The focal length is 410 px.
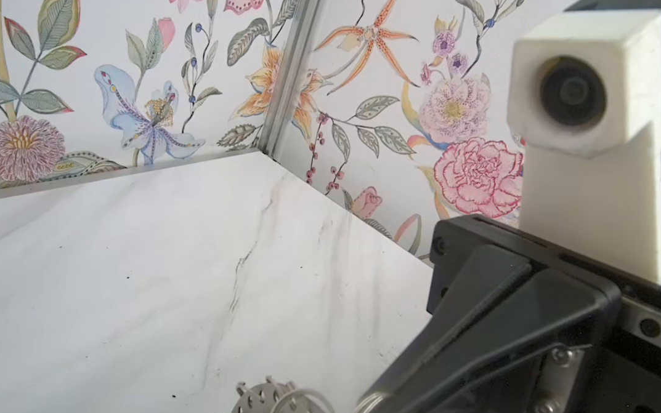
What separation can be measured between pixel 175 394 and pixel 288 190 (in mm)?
444

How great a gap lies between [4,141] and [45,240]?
0.136 metres

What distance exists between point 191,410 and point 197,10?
517mm

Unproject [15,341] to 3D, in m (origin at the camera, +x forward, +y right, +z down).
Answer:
(0.337, -0.259, 0.105)

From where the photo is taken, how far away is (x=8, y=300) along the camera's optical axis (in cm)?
36.7

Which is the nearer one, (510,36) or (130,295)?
(130,295)

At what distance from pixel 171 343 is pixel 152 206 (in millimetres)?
228

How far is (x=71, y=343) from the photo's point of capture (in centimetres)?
35.4

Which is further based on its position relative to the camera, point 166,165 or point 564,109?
point 166,165

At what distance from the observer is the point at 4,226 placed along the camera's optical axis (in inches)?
17.19

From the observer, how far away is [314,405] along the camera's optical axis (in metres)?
0.123

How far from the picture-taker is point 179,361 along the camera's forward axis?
378 millimetres

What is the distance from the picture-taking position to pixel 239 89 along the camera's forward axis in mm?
780

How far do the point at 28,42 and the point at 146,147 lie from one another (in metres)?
0.219

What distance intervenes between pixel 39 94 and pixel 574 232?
1.864 feet

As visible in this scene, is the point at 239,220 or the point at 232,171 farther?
the point at 232,171

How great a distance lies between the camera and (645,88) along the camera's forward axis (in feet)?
0.355

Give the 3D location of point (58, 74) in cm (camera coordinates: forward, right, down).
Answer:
(50.7, -32.1, -14.4)

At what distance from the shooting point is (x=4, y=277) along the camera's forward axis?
0.385 meters

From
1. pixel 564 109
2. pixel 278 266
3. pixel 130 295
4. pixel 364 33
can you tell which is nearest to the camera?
pixel 564 109

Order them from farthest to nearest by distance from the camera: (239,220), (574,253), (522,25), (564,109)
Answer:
(522,25)
(239,220)
(574,253)
(564,109)

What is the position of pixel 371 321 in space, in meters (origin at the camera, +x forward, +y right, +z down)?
(0.531, 0.054, 0.142)

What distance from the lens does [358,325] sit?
516 mm
